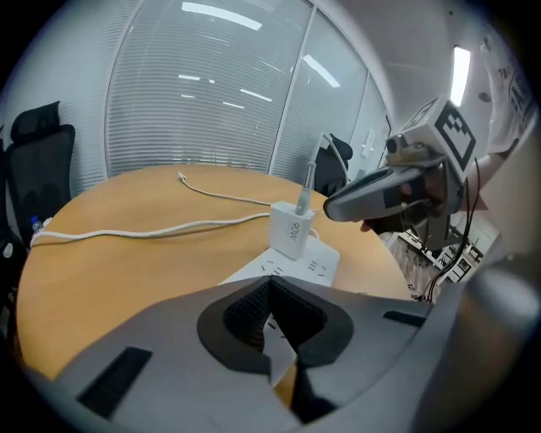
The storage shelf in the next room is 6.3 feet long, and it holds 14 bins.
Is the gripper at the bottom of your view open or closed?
Slightly open
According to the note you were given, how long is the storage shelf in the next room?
The storage shelf in the next room is 6.3 feet long.
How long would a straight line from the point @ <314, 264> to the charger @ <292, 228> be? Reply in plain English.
Just about 61 mm.
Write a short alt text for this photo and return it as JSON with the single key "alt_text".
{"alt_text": "A wrist-camera view of a round wooden table with a white charger, a power strip and white cables, with a second gripper reaching in from the right."}
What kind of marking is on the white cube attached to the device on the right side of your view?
It has a black and white square marker pattern, like a fiducial tag.
